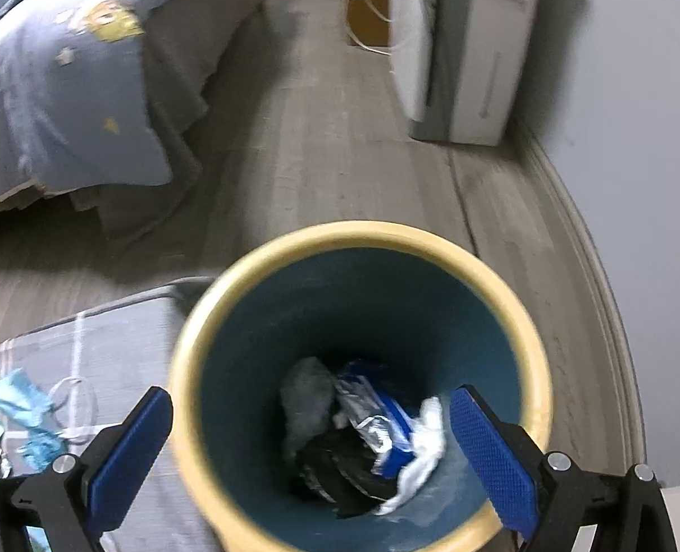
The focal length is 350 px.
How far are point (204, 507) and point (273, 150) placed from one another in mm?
726

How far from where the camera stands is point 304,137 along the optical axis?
30.29 inches

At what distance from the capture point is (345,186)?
0.675 meters

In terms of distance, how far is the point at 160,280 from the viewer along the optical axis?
22.21 inches

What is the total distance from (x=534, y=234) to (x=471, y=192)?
158 millimetres

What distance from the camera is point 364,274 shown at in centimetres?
29.4

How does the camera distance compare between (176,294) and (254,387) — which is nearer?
(176,294)

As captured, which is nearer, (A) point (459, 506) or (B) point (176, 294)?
(A) point (459, 506)

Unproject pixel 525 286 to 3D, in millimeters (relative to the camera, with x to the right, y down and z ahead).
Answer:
(329, 14, 549)

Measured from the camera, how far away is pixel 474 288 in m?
0.251

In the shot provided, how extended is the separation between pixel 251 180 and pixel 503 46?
608 mm

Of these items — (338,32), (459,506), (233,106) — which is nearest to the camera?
(459,506)

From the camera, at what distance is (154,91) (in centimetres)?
51.3

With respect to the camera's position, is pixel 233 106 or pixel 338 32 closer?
pixel 233 106

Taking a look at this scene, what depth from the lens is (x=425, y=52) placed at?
57.4 cm

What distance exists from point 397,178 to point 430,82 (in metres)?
0.225

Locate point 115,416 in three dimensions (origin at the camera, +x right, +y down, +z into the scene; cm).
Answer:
(-18.0, 11.2, 21.9)

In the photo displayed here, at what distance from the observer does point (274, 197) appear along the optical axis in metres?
0.663

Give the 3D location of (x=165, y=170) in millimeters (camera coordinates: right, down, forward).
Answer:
(-268, -169, 472)

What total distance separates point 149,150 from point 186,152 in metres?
0.150

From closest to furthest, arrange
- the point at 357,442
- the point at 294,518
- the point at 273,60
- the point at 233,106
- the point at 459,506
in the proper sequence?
the point at 459,506 → the point at 294,518 → the point at 357,442 → the point at 233,106 → the point at 273,60

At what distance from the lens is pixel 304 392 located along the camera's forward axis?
1.225 ft

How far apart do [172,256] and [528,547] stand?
65.6 cm
